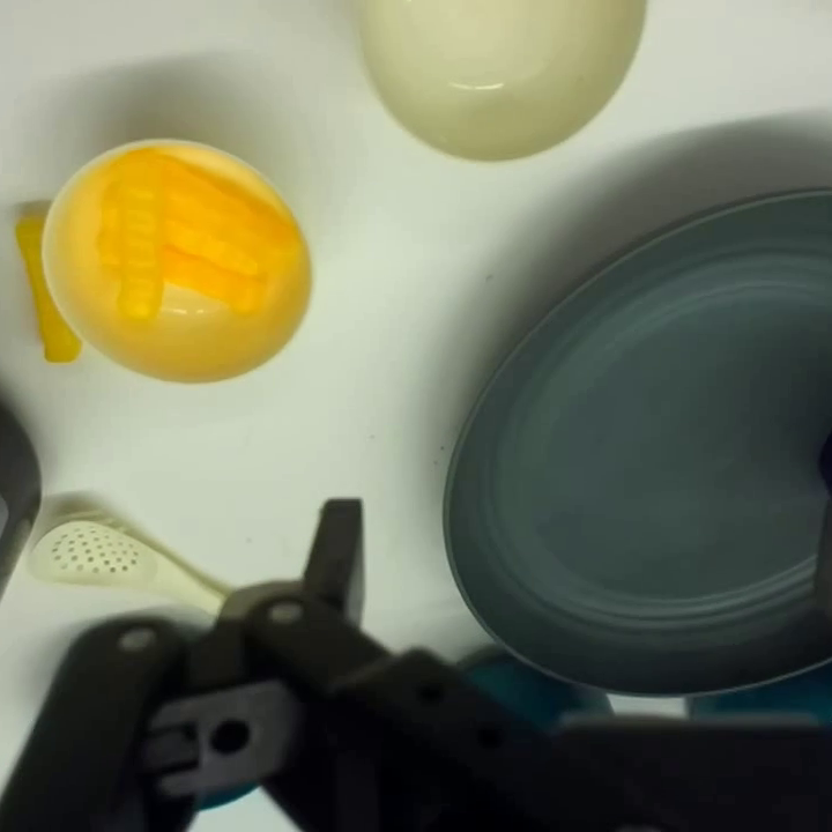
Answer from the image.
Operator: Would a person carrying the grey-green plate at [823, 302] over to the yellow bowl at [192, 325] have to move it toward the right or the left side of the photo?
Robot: left
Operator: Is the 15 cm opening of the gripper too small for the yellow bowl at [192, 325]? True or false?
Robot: false
